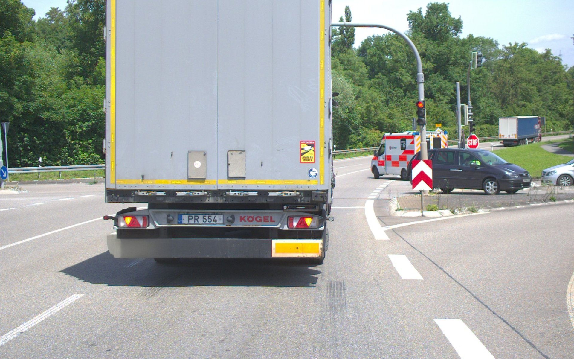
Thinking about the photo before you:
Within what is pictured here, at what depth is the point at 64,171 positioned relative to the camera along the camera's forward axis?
2446 inches

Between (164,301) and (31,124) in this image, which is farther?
(31,124)

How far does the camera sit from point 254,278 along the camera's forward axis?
478 inches

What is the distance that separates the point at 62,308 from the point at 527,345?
4.58 meters

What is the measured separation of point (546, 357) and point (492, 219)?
1604 cm

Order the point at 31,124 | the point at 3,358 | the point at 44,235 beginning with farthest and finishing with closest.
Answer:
1. the point at 31,124
2. the point at 44,235
3. the point at 3,358

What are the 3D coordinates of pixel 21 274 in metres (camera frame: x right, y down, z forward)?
(-3.39, 1.26, 13.18)

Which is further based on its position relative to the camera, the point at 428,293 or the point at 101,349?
the point at 428,293

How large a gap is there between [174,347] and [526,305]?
406 cm

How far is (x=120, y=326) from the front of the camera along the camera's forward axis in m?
9.24

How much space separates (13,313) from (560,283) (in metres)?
6.43

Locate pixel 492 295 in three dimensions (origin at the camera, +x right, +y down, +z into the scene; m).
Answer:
(2.28, 1.30, 11.27)

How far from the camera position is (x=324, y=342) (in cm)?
853

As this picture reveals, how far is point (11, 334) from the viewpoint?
28.7 ft

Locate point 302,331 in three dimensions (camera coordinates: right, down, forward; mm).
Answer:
(150, 1351, 8942)

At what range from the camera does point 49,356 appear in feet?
25.8

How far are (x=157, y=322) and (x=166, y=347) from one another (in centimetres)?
136

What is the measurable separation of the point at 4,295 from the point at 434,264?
6012 mm

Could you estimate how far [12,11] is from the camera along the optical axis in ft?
198

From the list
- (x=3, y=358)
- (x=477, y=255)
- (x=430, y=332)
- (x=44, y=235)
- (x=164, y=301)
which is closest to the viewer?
(x=3, y=358)

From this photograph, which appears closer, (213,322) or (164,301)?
(213,322)

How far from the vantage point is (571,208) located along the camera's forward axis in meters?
27.6

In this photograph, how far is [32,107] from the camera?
204 ft
